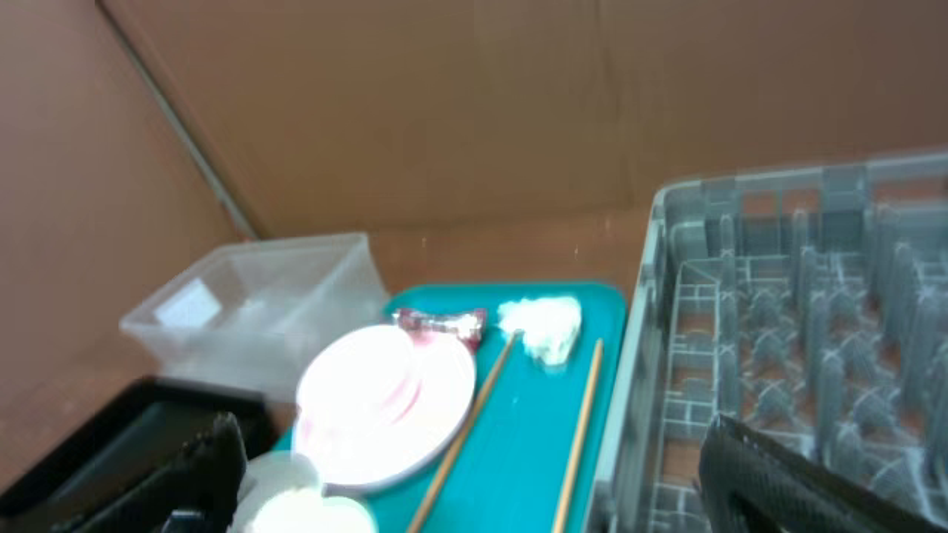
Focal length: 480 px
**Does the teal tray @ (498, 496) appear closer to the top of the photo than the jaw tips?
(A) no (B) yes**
A

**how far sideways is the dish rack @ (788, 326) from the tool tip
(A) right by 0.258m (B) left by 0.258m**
A

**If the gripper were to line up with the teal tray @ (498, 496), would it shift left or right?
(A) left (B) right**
B

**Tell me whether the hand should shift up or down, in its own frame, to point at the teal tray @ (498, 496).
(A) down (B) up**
A

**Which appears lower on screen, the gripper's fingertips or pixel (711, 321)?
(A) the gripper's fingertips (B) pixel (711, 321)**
A

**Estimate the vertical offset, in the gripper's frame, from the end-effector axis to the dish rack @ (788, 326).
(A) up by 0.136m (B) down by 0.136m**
B

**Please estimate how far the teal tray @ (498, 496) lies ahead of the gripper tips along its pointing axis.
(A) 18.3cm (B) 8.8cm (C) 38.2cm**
A

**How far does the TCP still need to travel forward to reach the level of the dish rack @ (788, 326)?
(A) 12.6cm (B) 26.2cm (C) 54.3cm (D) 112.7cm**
B

